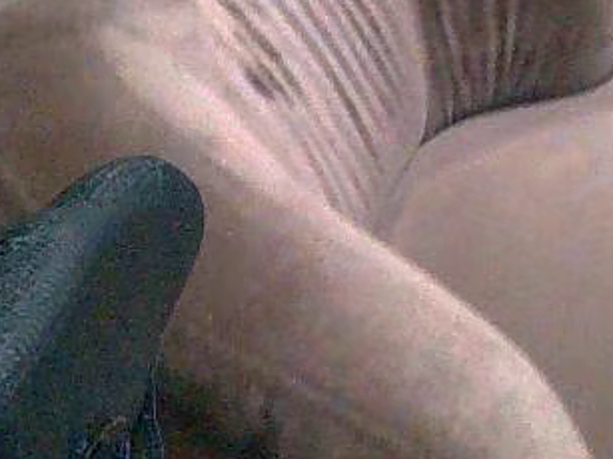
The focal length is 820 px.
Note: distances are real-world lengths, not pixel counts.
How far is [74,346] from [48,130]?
0.404m

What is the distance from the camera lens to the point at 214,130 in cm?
46.2

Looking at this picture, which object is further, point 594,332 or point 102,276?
point 594,332

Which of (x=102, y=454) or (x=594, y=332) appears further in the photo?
(x=594, y=332)

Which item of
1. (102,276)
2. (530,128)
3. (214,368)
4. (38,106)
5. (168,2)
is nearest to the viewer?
(102,276)

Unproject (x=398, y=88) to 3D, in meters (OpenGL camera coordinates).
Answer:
(0.096, 0.148, -0.844)

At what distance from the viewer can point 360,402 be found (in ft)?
1.221

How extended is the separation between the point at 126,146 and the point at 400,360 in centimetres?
18.2

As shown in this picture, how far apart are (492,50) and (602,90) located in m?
0.158

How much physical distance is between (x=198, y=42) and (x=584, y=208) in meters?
0.402

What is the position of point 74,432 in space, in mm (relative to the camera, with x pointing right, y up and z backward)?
(-20, -17, -74)

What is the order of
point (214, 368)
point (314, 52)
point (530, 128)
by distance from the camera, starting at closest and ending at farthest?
point (214, 368) → point (314, 52) → point (530, 128)

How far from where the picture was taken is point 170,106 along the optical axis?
46.9cm

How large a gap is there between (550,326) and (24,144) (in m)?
0.423

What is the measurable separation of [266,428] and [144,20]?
0.300m

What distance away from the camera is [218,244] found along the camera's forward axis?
0.401 m

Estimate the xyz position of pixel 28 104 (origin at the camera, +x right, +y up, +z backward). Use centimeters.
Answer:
(-15.6, 7.1, -46.8)

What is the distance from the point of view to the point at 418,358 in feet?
1.253

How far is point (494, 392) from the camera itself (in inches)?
15.39

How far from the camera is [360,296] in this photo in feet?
1.294

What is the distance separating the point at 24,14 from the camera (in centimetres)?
52.4

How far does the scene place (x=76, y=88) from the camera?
469 millimetres
